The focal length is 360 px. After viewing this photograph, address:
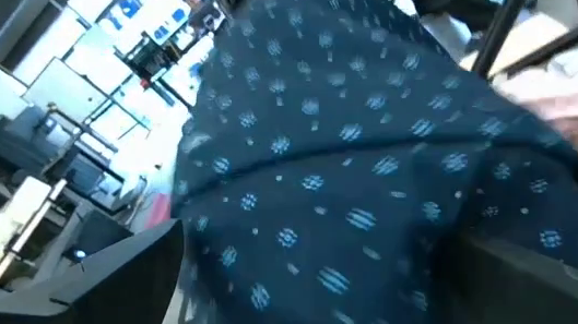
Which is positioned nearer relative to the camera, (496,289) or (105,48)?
(496,289)

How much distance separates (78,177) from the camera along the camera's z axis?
3842mm

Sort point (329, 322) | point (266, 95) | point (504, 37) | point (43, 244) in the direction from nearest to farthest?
point (329, 322) < point (266, 95) < point (504, 37) < point (43, 244)

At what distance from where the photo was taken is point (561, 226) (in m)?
0.089

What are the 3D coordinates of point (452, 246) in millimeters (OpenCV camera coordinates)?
(41, 21, 88)

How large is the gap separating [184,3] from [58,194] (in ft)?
8.129

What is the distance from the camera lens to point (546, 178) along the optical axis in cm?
8.9

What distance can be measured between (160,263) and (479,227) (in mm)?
81

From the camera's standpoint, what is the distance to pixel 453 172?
0.273 ft

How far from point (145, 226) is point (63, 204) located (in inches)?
34.98

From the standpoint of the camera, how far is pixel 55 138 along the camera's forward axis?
377.0 centimetres

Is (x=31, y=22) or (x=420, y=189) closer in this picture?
(x=420, y=189)

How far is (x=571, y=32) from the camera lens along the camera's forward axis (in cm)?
55.7

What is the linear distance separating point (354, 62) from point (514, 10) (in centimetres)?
50.0

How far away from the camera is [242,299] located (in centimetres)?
9.2

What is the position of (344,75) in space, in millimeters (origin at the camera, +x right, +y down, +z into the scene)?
(17, -26, 107)

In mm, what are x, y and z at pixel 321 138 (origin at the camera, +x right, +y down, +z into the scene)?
(9, -6, 97)

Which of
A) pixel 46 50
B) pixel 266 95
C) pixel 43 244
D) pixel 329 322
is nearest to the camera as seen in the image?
pixel 329 322

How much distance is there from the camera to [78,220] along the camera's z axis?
329.5 cm

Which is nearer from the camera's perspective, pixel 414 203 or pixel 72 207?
pixel 414 203

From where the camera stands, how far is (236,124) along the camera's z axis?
0.109 metres

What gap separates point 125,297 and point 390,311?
0.058m

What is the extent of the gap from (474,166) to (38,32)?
16.833 feet
